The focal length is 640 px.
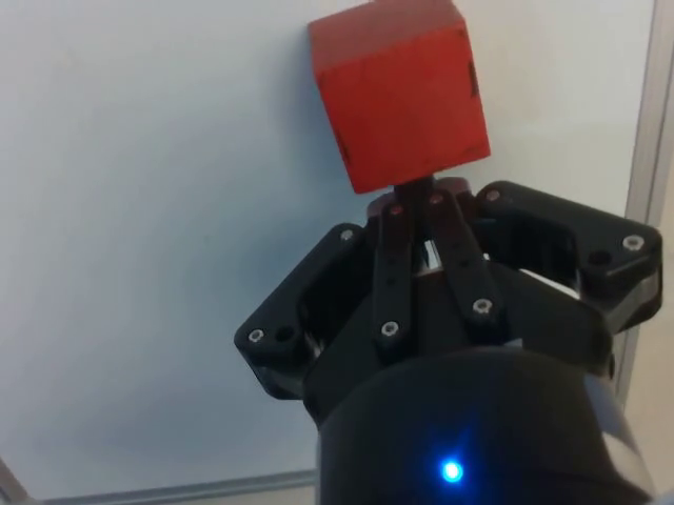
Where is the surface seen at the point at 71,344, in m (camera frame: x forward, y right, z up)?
(0.342, -0.142, -0.043)

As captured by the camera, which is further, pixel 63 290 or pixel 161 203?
pixel 63 290

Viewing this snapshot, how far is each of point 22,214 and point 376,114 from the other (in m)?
0.183

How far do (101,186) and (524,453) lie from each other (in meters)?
0.237

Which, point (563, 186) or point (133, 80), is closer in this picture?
point (133, 80)

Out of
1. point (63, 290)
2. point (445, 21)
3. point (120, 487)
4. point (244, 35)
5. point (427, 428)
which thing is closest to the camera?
point (427, 428)

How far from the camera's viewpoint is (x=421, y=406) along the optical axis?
110 mm

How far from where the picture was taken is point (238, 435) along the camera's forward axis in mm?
397

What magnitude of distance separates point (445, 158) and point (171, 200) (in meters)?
0.142

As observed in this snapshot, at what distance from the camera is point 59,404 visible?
372 mm

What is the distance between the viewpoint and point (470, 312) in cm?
13.3

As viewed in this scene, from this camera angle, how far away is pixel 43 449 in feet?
1.302

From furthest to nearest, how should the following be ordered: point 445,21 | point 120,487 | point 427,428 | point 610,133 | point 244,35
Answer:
point 120,487 > point 610,133 > point 244,35 > point 445,21 > point 427,428

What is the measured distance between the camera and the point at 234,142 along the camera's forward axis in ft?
0.899

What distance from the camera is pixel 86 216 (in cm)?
29.3

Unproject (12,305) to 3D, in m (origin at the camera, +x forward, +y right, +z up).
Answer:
(0.324, -0.164, -0.021)

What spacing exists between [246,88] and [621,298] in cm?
17.0

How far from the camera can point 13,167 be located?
0.908 feet

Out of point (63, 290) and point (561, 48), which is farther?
point (63, 290)

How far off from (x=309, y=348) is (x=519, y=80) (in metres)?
0.161

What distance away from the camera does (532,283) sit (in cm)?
14.5

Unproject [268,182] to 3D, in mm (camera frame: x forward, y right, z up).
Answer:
(287, -32, 37)

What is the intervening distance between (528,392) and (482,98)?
186mm
